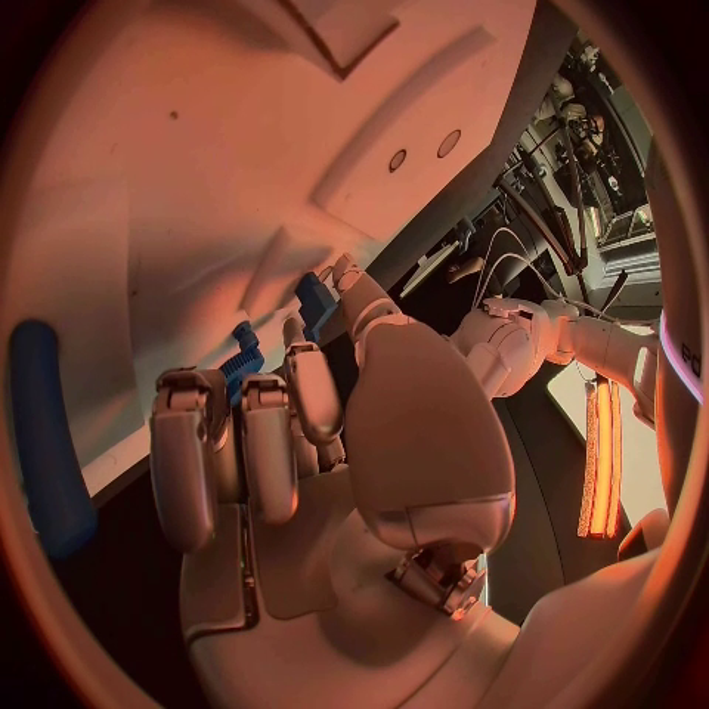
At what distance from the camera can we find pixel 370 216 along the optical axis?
0.115 m

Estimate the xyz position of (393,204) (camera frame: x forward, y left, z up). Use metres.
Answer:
(0.123, -0.031, 0.084)

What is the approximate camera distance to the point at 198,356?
0.106m

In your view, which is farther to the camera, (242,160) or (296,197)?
(296,197)

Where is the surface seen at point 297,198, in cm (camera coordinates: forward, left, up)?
(7.5, 2.2, 5.4)

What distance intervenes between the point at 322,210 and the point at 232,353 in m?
0.112

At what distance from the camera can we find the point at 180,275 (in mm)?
57

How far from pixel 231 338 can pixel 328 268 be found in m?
0.080

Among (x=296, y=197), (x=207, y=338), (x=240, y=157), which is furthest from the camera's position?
(x=207, y=338)

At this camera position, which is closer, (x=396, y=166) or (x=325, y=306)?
(x=396, y=166)

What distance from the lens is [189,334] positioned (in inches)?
3.32

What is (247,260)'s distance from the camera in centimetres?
8.2

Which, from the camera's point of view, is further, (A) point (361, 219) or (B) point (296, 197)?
(A) point (361, 219)

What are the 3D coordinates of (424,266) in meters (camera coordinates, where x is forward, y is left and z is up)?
(1.486, -0.611, 0.567)

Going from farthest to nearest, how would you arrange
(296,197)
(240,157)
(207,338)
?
(207,338) > (296,197) > (240,157)

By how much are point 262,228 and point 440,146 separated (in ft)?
0.368

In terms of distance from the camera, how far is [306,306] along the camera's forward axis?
0.124 meters

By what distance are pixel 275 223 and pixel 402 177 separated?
78 mm

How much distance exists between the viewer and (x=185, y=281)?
0.060 metres

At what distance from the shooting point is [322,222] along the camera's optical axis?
99 millimetres

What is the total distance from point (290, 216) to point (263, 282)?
0.032 meters

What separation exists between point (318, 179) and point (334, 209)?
1.5cm

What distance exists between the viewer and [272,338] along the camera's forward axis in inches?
7.48
